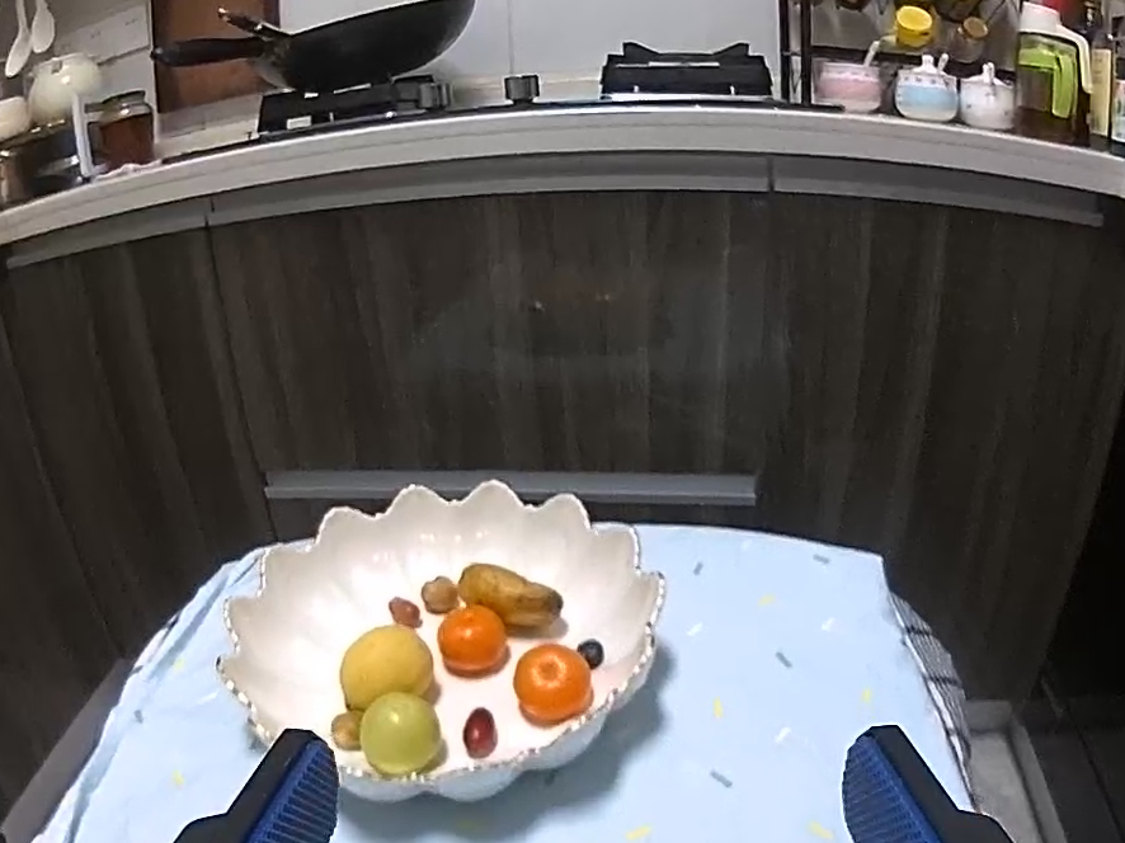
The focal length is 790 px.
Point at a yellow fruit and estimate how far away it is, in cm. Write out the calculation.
Position in the image: (386, 665)
Edges: (340, 674), (432, 656)
Size in pixels = √((432 - 340)² + (674 - 656)²) = 94 px
Physical size ≈ 5.8 cm
Distance = focal length · physical size / size in pixels = 790 · 5.8 / 94 = 48.7 cm
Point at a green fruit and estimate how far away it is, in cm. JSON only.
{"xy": [400, 731], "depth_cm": 41.8}
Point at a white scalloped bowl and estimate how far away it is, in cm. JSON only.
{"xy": [299, 602], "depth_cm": 52.9}
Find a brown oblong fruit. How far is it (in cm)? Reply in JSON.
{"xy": [508, 596], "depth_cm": 51.7}
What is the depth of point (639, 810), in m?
0.42
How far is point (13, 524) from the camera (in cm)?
87.2
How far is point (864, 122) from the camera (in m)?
0.61
